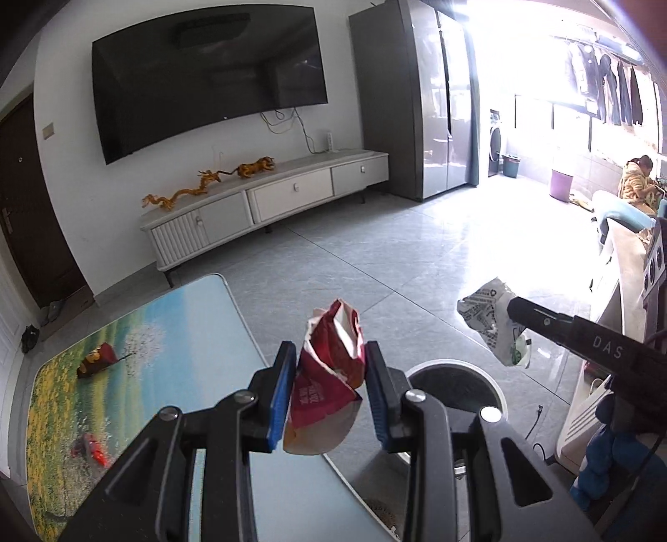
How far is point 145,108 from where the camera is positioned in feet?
3.011

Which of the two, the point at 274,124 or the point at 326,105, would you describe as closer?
the point at 274,124

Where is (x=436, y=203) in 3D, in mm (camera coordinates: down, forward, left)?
(-634, 1902, -870)

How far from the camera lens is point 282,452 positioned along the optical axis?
20.7 centimetres

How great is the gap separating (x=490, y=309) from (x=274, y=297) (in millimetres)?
1063

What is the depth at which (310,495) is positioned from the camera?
0.169 metres

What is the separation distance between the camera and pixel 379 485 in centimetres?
48.8

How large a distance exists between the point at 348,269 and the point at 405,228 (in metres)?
0.582

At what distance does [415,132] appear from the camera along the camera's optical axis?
1.602 metres

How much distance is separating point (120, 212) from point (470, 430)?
1.765 m

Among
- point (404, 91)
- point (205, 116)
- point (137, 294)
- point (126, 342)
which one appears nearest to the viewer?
point (126, 342)

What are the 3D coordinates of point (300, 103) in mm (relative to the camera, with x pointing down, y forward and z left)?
(-1273, 1507, 212)

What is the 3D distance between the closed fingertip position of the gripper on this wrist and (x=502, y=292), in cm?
11.8

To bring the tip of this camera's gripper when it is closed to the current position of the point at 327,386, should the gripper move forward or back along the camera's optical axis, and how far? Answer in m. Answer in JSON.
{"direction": "back", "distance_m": 0.031}

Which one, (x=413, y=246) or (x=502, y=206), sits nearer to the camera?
(x=413, y=246)

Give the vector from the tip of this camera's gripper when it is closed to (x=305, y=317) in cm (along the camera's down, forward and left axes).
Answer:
(11.2, 89.8, 9.8)

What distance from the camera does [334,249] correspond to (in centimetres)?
144.3

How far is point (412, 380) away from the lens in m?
0.480

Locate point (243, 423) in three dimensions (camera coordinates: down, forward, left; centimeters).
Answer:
(4.3, 6.6, 2.6)

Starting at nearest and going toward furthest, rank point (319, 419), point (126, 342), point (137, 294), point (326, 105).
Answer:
point (319, 419) < point (126, 342) < point (137, 294) < point (326, 105)

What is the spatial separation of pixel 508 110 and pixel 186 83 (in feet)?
13.129

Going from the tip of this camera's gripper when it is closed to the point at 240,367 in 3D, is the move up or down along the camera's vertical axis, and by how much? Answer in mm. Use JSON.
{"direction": "down", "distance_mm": 75}

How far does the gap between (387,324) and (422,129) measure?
1.477m

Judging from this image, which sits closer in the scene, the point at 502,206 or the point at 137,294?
the point at 137,294

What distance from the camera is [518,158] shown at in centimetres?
250.6

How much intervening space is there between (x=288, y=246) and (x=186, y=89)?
121.8 cm

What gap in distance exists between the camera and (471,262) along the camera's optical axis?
1214 mm
